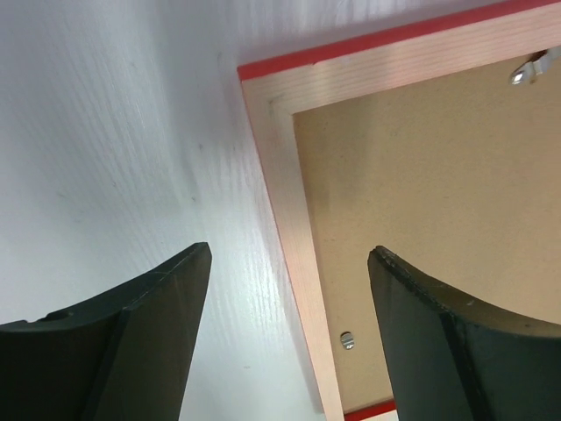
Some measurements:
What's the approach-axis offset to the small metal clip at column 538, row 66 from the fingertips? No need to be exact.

58 millimetres.

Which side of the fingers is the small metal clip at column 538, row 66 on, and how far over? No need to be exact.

105 millimetres to the right.

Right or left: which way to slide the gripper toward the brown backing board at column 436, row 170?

Right.

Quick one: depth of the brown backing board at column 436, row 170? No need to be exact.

169 millimetres.

